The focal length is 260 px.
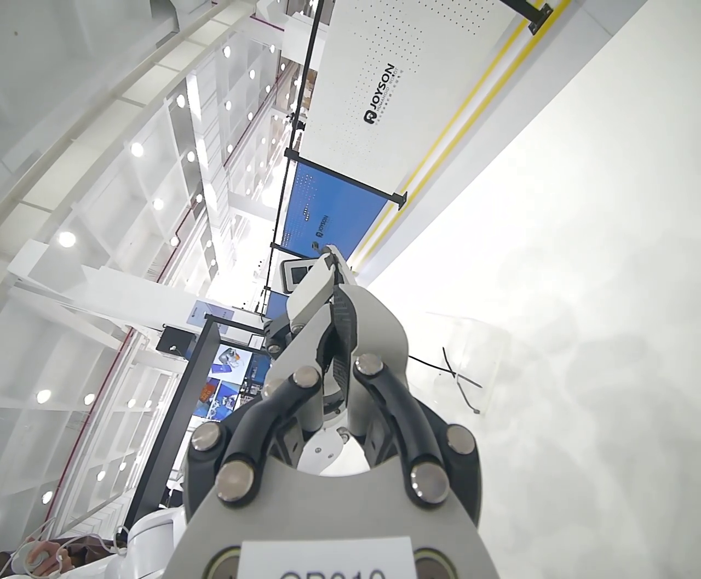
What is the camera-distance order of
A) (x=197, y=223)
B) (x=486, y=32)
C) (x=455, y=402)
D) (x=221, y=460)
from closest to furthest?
1. (x=221, y=460)
2. (x=455, y=402)
3. (x=486, y=32)
4. (x=197, y=223)

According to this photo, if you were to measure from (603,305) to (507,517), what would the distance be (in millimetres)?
180

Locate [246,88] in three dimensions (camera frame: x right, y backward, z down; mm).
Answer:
(-1943, -4961, -4004)

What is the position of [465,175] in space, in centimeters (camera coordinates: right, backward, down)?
(75.2, -159.7, -71.2)

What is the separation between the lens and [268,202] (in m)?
5.611

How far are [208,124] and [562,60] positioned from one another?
16.170 ft

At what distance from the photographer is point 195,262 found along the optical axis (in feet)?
17.834

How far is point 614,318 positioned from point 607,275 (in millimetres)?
33

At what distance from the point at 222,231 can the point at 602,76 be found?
6090 mm

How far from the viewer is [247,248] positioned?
18.637ft

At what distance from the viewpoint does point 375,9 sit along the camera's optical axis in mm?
1454

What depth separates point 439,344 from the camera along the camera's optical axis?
0.359m

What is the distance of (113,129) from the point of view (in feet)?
8.739

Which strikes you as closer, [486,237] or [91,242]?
[486,237]

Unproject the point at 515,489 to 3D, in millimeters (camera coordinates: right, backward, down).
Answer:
(136, -202, 158)

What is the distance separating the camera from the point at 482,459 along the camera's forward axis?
0.241m

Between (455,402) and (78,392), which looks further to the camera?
(78,392)

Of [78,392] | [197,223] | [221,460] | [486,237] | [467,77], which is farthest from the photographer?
[197,223]

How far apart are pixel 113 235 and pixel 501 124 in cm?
471.2

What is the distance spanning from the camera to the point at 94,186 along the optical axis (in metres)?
3.048

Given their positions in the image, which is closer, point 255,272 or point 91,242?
point 91,242

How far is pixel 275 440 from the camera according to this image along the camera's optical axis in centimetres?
7.0

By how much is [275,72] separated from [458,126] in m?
5.582
